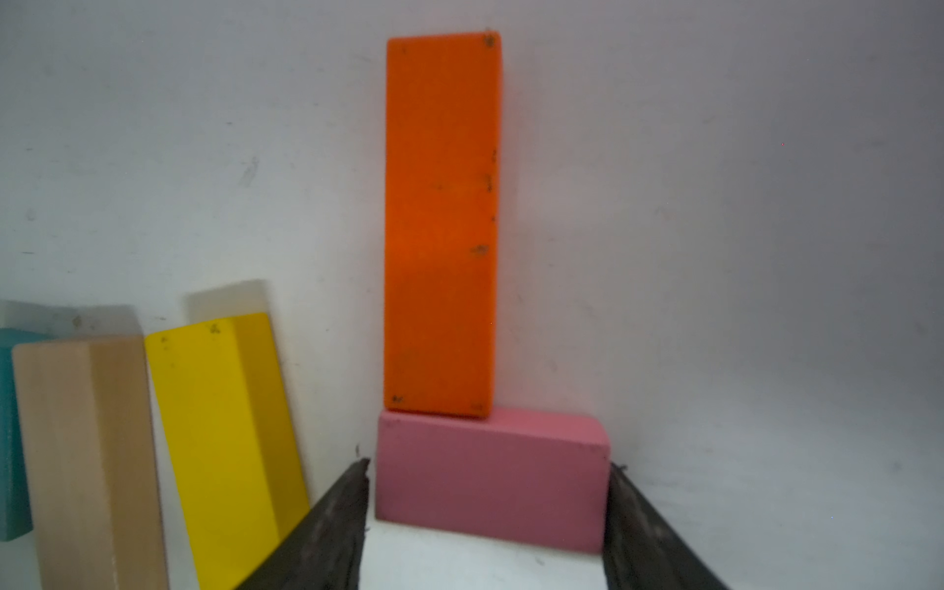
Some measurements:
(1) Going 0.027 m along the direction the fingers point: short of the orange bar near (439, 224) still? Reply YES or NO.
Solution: NO
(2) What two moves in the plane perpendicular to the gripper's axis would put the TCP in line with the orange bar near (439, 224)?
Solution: It's 0.5 in left and 2.6 in up.
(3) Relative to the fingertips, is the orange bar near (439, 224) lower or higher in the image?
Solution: The orange bar near (439, 224) is higher in the image.
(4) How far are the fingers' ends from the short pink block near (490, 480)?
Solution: Approximately 0.6 in.
